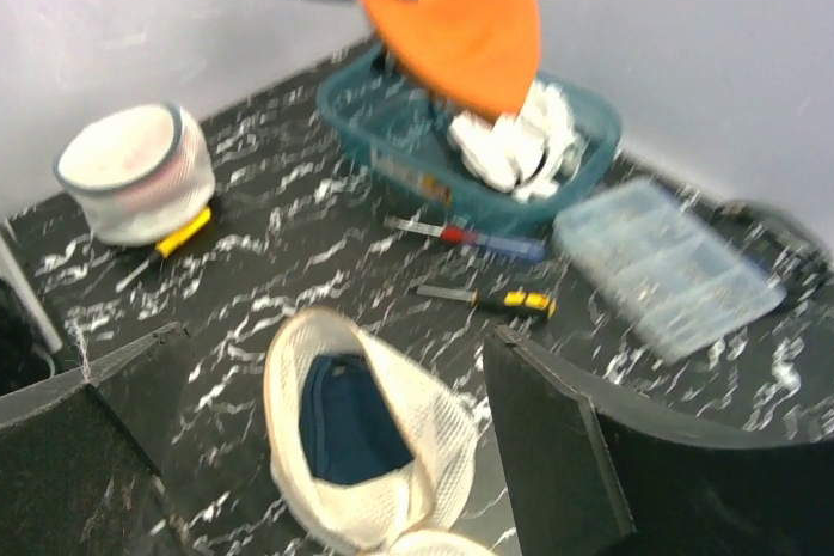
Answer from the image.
To avoid the lid located at [457, 32], the gripper should sidestep left.
Sliding the dark blue garment located at [351, 439] over to the lid located at [457, 32] would move it in the image in this vertical direction: up.
